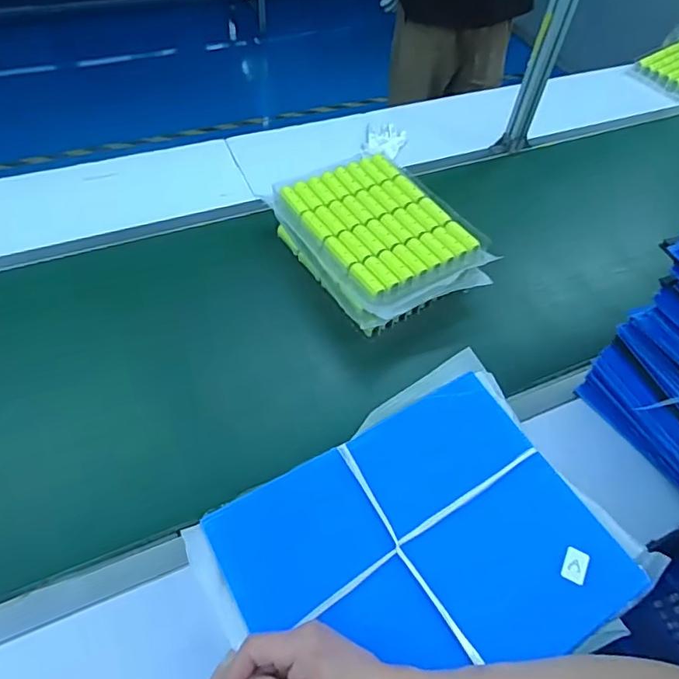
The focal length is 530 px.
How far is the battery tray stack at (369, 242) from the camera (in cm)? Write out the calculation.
Endpoints: (274, 192), (489, 281)
Actual size ~ 46.3 cm
Size in pixels = sqrt((489 - 274)**2 + (281 - 192)**2) = 233 px
Distance = focal length * actual size / size in pixels = 530 * 46.3 / 233 = 105.3 cm
